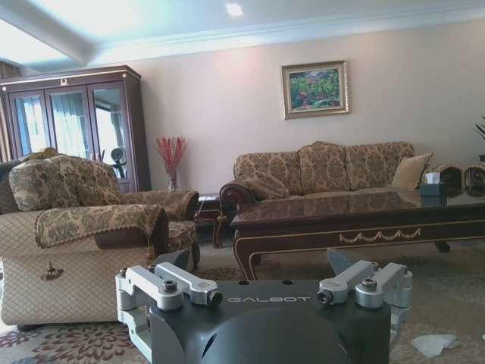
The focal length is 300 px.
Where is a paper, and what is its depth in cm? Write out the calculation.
Position in the image: (433, 344)
Endpoints: (414, 346), (457, 344)
Span in the image = sqrt((457 - 414)^2 + (346 - 344)^2) = 43 px
Physical span ≈ 17.1 cm
Distance = focal length * physical span / span in the image = 300 * 17.1 / 43 = 119.3 cm
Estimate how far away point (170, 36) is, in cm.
363.3
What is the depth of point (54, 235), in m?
1.393
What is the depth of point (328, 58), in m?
3.558
